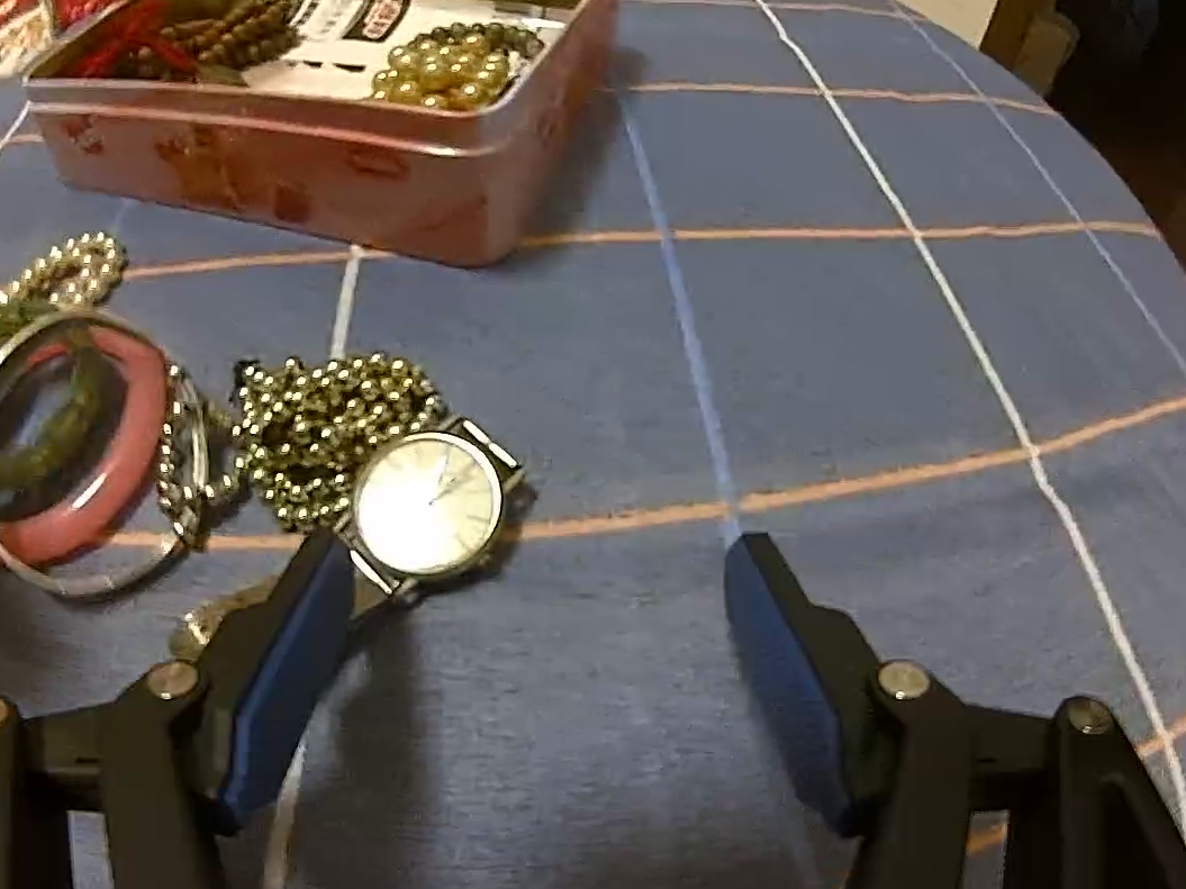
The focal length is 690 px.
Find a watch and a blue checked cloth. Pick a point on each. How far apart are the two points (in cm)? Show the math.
Watch: pixel (432, 507), depth ≈ 13.7 cm
Blue checked cloth: pixel (890, 333), depth ≈ 18.0 cm
Difference in the image plane ≈ 13.0 cm
Depth difference = 18.0 - 13.7 = 4.3 cm
Distance = sqrt(difference in the image plane^2 + depth difference^2) = sqrt(13.0^2 + 4.3^2) = 13.7 cm
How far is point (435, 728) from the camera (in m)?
0.12
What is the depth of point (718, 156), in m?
0.23
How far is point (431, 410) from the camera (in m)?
0.16
